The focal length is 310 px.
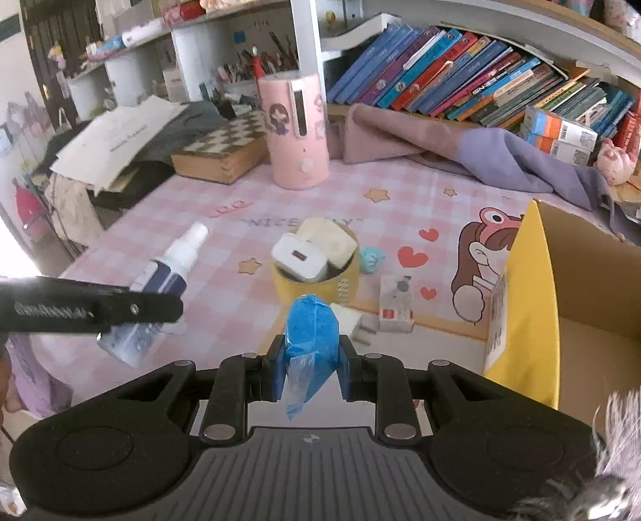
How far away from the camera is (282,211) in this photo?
0.403m

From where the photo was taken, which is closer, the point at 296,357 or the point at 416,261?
the point at 296,357

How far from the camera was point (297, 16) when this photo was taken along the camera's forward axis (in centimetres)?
42.2

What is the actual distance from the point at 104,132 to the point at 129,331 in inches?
30.25

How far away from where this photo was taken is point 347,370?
9.8 cm

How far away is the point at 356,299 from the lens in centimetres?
29.1

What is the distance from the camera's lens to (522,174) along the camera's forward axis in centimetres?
40.7

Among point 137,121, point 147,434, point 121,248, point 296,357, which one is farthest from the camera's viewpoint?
point 137,121

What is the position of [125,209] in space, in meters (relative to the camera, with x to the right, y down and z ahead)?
(-0.382, -0.104, 0.513)

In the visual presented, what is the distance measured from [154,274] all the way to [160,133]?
48.5 cm

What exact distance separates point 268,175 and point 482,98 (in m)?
0.433

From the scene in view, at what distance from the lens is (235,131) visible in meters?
0.522

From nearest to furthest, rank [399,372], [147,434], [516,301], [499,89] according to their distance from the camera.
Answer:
[147,434]
[399,372]
[516,301]
[499,89]

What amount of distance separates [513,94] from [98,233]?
96.9 centimetres

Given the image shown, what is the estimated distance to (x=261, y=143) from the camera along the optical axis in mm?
497

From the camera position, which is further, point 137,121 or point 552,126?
point 137,121

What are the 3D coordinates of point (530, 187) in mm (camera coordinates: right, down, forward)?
(345, -122, 406)

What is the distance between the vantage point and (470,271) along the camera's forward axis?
304 millimetres

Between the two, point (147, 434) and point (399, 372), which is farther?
point (399, 372)

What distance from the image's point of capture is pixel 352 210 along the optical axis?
39.4cm

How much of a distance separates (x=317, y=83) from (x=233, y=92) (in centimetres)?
50.5

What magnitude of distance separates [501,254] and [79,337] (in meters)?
0.508

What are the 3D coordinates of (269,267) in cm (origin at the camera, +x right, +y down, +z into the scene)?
(-5.6, 0.7, 33.1)
